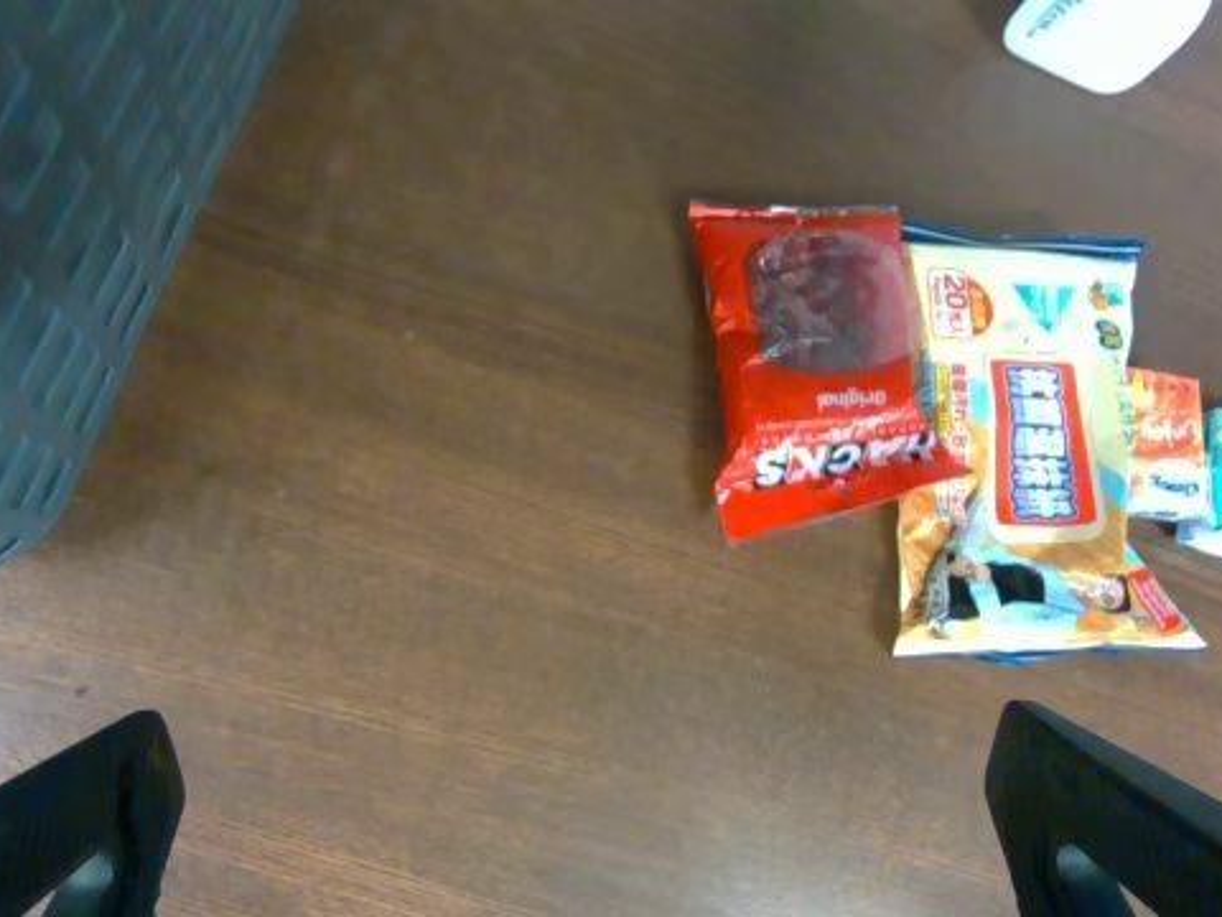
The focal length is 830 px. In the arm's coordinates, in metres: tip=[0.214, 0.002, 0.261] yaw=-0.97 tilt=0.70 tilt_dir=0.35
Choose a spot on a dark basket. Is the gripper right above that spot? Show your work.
Dark basket: at (3, 128)
Where the gripper would land: (455, 671)
Error right in the image ≈ -0.117 m
Error up in the image ≈ 0.125 m
Image right, in the arm's axes = (cos(yaw), sin(yaw)) = (cos(-0.97), sin(-0.97)) = (0.565, -0.825)
Image up, in the arm's axes = (-sin(yaw), cos(yaw)) = (0.825, 0.565)
Move = error right · image right + error up · image up = -0.117 · (0.565, -0.825) + 0.125 · (0.825, 0.565) = (0.037, 0.167) m
New position = tip + move = (0.214, 0.002) + (0.037, 0.167) = (0.251, 0.169) m
Distance to move = √(0.037² + 0.167²) = 0.171 m
Lined up (within 0.02 m)? 0.171 ≥ 0.02, so no
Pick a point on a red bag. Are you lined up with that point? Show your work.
Red bag: at (828, 431)
Where the gripper would land: (455, 671)
Error right in the image ≈ 0.159 m
Error up in the image ≈ 0.107 m
Image right, in the arm's axes = (cos(yaw), sin(yaw)) = (cos(-0.97), sin(-0.97)) = (0.565, -0.825)
Image up, in the arm's axes = (-sin(yaw), cos(yaw)) = (0.825, 0.565)
Move = error right · image right + error up · image up = 0.159 · (0.565, -0.825) + 0.107 · (0.825, 0.565) = (0.178, -0.071) m
New position = tip + move = (0.214, 0.002) + (0.178, -0.071) = (0.392, -0.069) m
Distance to move = √(0.178² + (-0.071)²) = 0.192 m
Lined up (within 0.02 m)? 0.192 ≥ 0.02, so no
